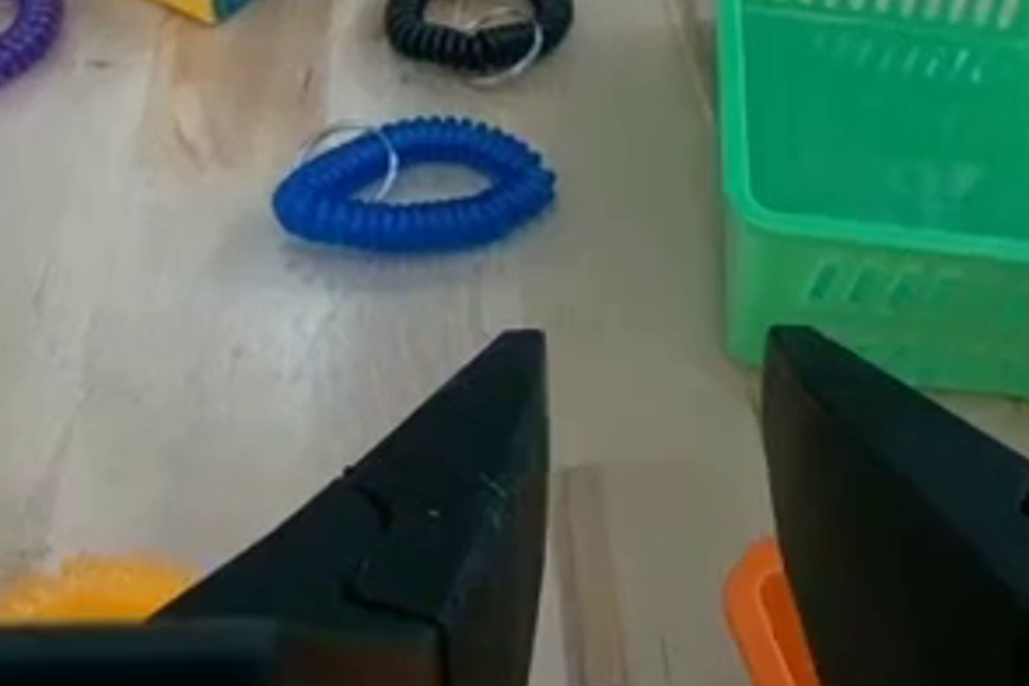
In the wrist camera image, does the blue coil @ x=323, y=211 need to be moved right or left to be at the black coil @ x=488, y=50?
right

Ignoring horizontal offset, is the black coil @ x=488, y=50 down or up from the blue coil @ x=323, y=211 in the frame?
up

